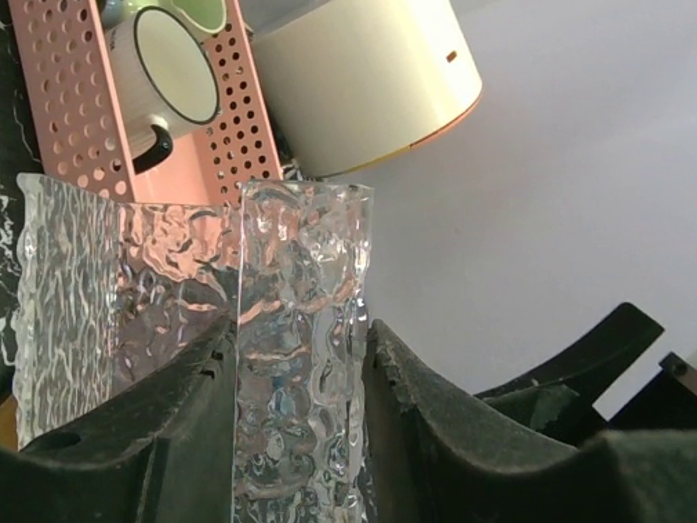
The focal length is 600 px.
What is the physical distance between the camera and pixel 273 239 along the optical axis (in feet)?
0.442

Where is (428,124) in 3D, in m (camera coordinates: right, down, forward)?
(0.083, -0.143, 0.629)

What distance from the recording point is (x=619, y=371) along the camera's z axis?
281 mm

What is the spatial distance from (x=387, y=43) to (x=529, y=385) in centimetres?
42.2

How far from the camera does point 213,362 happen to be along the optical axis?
109 mm

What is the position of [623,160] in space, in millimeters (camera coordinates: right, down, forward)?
(353, -130, 789)

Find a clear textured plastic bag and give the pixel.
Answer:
[302, 282]

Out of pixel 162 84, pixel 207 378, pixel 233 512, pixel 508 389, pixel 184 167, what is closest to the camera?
pixel 207 378

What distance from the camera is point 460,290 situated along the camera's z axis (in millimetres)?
857

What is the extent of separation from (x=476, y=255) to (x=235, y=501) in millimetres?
750

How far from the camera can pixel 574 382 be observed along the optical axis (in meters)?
0.276

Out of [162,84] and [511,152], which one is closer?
[162,84]

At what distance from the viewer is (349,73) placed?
605 millimetres

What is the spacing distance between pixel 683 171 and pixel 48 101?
0.722 meters

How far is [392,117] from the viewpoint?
622 millimetres

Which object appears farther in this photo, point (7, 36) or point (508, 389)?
point (7, 36)

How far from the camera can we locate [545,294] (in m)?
0.816

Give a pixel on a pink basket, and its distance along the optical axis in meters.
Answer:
(249, 119), 0.558 meters

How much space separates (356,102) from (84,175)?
0.320m
